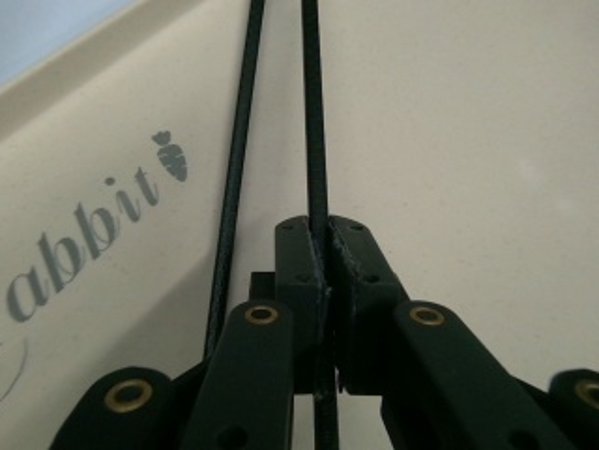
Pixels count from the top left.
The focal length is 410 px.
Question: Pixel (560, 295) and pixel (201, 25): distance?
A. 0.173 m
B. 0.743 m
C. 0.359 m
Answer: A. 0.173 m

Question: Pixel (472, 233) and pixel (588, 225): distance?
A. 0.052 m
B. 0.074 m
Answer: A. 0.052 m

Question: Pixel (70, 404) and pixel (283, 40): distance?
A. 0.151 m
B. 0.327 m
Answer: A. 0.151 m

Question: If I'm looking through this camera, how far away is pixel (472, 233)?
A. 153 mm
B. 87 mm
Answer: A. 153 mm

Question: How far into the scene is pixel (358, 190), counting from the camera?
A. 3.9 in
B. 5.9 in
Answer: B. 5.9 in

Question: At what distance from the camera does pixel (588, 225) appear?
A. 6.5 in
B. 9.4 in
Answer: A. 6.5 in

